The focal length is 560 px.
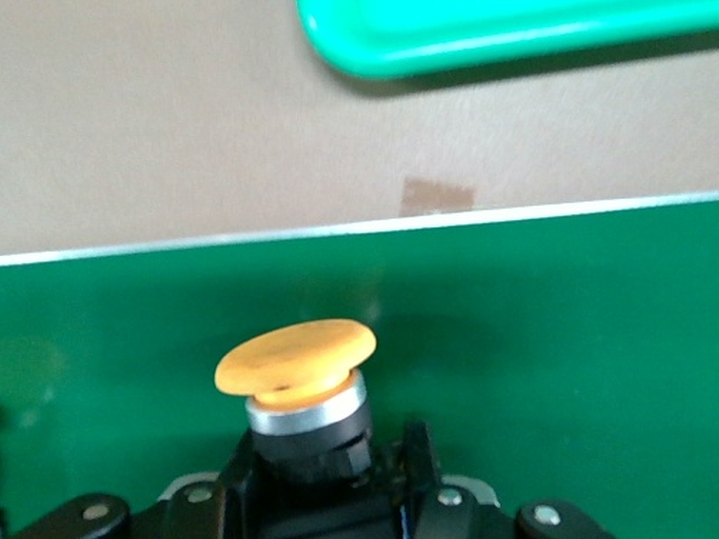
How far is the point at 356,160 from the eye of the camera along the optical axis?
0.229m

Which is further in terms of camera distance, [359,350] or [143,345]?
[143,345]

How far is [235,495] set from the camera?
0.124 meters

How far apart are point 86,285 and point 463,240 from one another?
0.373 ft

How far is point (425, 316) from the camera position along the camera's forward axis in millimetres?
160

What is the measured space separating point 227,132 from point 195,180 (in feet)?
0.083

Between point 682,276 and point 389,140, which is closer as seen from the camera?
point 682,276

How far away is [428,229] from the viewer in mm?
157

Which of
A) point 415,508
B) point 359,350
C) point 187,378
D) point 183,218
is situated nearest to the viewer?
point 415,508

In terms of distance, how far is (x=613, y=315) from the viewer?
0.154m

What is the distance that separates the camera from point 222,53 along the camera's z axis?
0.230 meters

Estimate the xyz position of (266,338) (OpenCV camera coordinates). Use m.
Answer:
(-0.026, 0.019, 0.156)

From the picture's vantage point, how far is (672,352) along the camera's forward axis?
0.154 metres

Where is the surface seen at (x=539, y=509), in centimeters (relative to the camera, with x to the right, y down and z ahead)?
(3.6, 4.8, 11.0)

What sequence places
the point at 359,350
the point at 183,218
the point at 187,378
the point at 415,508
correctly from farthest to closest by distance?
the point at 183,218 > the point at 187,378 > the point at 359,350 > the point at 415,508

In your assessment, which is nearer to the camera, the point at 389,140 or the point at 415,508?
the point at 415,508

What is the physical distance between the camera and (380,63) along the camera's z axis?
0.654 ft

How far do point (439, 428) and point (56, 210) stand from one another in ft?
0.632

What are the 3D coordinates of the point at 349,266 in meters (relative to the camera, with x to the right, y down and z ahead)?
(-0.003, -0.001, 0.161)

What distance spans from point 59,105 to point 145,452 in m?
0.158

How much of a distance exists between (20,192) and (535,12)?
0.232 metres

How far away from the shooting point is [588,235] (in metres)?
0.152

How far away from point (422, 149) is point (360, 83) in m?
0.037
